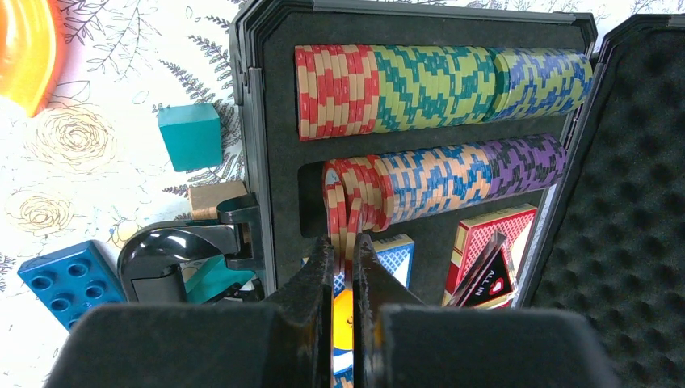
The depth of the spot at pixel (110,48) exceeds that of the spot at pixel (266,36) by 23mm.
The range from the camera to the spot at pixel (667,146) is 205mm.
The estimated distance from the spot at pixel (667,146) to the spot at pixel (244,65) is 242mm.
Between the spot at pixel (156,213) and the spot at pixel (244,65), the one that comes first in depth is the spot at pixel (244,65).
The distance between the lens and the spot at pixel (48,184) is 167mm.
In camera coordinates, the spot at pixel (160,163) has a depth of 184mm.
